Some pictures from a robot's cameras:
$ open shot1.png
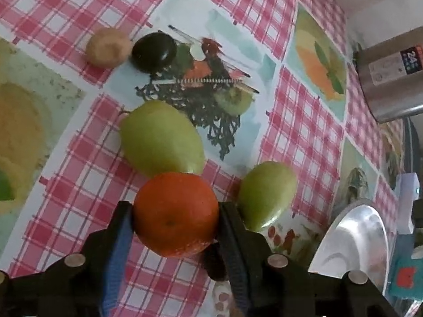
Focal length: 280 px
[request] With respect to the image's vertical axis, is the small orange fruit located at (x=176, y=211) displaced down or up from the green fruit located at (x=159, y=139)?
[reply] down
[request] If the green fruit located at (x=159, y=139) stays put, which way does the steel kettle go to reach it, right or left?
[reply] left
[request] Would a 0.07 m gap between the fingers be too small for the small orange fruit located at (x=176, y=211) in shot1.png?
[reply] no
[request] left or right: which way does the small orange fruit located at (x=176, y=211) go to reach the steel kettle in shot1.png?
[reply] right
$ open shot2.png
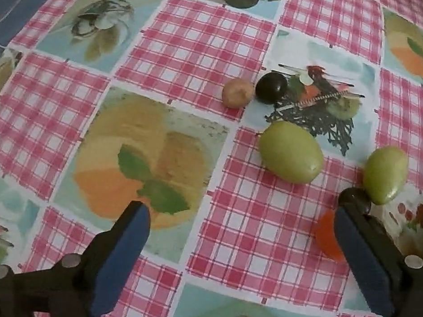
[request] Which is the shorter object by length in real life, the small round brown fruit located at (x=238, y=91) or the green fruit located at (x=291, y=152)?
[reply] small round brown fruit
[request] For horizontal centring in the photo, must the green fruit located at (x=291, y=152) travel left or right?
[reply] left
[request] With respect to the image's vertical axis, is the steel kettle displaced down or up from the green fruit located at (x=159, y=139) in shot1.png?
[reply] up
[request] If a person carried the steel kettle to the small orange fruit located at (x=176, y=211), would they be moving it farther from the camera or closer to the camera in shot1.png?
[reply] closer
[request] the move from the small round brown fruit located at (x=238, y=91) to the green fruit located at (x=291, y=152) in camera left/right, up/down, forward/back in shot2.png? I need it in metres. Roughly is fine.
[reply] 0.04 to the right, 0.05 down, 0.03 back
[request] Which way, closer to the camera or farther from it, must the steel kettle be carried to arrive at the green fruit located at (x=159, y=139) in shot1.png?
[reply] closer
